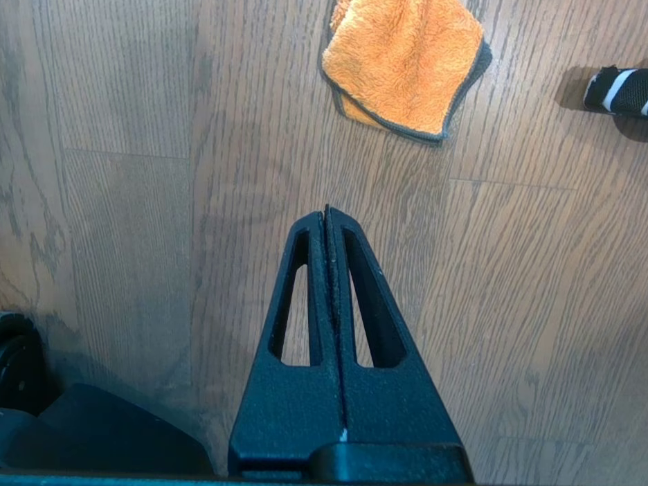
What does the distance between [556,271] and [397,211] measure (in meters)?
0.186

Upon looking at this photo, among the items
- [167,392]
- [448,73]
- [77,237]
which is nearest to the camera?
[448,73]

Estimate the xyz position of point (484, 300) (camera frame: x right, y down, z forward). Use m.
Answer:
(0.171, 0.062, 0.495)

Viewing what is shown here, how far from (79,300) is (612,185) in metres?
0.572

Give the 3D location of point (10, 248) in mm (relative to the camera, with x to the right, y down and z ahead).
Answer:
(-346, 6, 460)

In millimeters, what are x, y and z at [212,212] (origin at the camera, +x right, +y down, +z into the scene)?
(-116, -32, 449)

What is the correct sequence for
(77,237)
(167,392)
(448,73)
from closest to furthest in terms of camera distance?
(448,73), (77,237), (167,392)

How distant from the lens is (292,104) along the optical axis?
41.3 cm

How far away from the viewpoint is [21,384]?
441 millimetres

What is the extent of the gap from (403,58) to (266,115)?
132mm

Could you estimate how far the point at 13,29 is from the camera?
0.382 metres

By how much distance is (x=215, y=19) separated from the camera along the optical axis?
386 millimetres

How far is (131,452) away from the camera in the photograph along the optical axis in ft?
1.388

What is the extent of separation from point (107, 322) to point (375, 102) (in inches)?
14.95

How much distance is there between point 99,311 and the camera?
1.608 feet

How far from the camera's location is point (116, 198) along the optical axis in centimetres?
44.3

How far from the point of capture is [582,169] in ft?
1.466

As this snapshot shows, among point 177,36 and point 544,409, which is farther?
point 544,409

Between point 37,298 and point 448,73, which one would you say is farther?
point 37,298

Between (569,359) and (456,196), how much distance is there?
248 millimetres

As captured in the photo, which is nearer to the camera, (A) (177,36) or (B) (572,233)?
(A) (177,36)

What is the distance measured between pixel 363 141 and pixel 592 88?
19.1 centimetres

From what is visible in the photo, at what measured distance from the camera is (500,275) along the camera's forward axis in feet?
1.590
